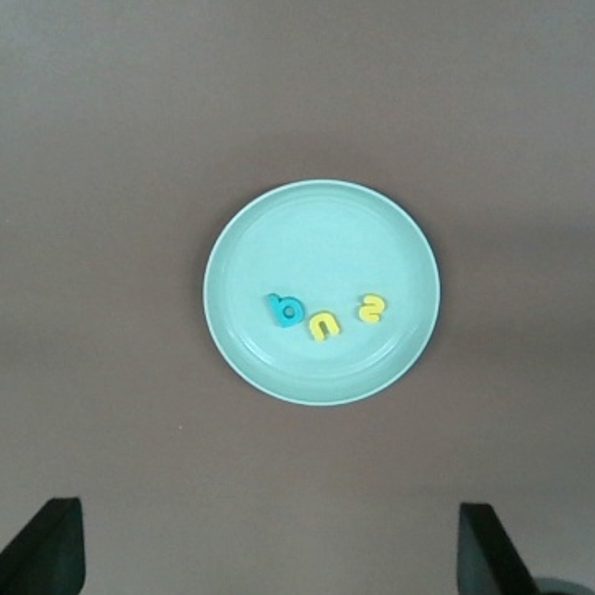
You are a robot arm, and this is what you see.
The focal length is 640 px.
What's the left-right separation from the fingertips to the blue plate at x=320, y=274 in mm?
right: 16 mm
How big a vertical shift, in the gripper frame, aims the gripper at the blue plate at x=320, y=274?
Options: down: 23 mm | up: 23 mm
up: 23 mm
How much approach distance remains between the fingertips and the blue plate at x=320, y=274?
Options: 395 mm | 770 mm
395 mm
